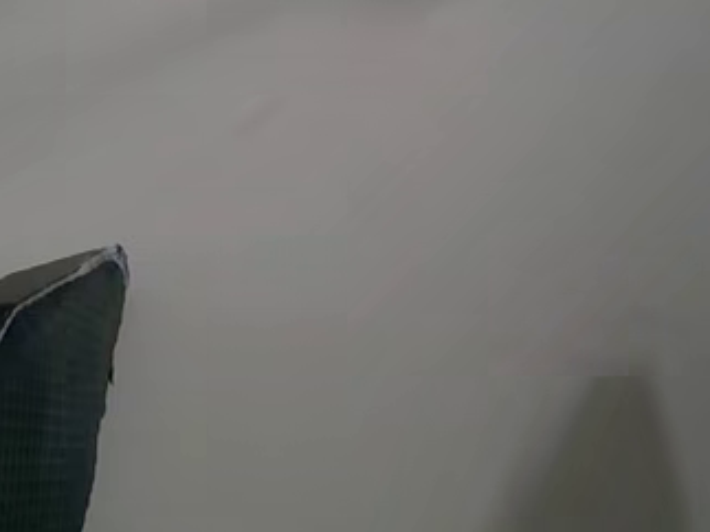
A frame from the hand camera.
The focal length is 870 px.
Say the depth of the spot at pixel (x=601, y=508). (in cm)
Answer: 10.6 cm.
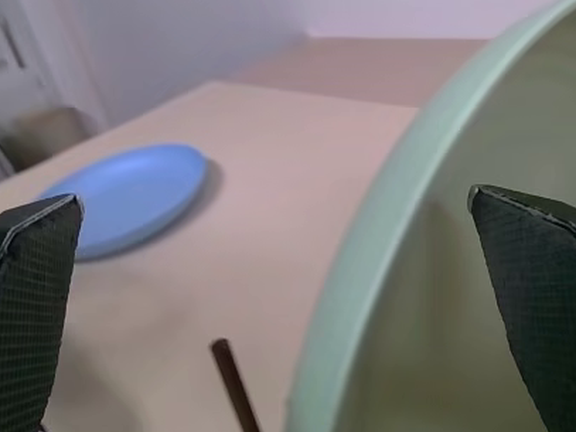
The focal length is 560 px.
Say the depth of the spot at pixel (x=554, y=394). (in cm)
Answer: 8.4 cm.
